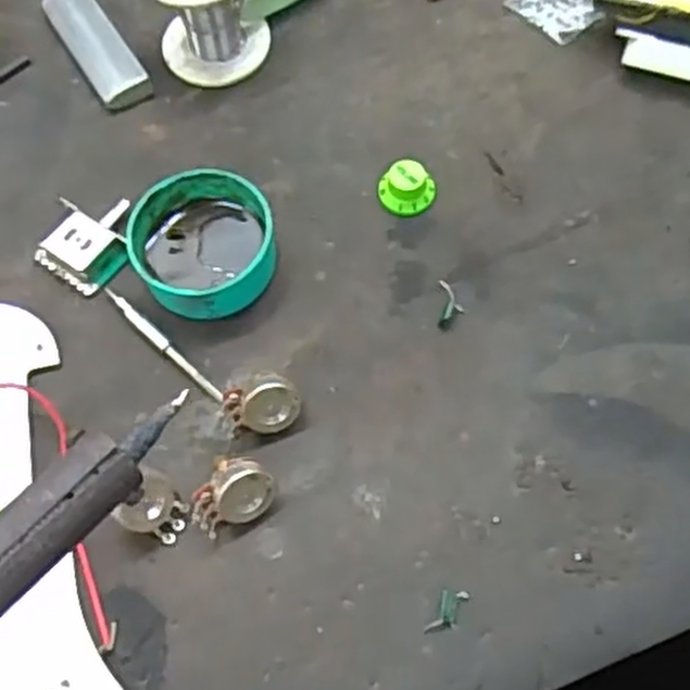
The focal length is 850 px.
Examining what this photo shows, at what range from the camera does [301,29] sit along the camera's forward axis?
436mm

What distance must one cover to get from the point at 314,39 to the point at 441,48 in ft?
0.21

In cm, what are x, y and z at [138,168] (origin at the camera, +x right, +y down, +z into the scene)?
(-9.9, -8.4, 40.6)

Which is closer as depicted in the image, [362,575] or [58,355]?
[362,575]

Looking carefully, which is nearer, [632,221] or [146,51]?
[632,221]

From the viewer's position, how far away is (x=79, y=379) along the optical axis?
36.0 centimetres

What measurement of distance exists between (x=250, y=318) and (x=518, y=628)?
0.543 ft

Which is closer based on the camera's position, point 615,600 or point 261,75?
point 615,600

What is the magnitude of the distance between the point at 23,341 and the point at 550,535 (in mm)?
231

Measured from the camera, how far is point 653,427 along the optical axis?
343 millimetres

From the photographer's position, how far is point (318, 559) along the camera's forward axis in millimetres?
325

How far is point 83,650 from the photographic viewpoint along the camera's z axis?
0.31 meters

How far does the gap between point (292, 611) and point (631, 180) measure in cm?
24.1

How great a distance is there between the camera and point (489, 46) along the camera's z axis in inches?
16.79

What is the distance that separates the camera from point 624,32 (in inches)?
15.79

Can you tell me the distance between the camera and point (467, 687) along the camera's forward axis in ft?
1.00

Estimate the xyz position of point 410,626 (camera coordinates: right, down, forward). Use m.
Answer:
(0.024, 0.104, 0.314)

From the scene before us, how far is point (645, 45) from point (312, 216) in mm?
176

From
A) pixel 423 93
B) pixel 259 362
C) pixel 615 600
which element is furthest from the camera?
pixel 423 93

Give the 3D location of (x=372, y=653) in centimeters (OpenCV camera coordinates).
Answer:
(1.0, 11.3, 31.1)

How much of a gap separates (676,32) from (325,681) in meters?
0.32

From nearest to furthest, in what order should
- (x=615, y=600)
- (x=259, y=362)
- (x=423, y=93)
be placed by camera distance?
(x=615, y=600), (x=259, y=362), (x=423, y=93)

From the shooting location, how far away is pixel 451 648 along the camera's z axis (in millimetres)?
310
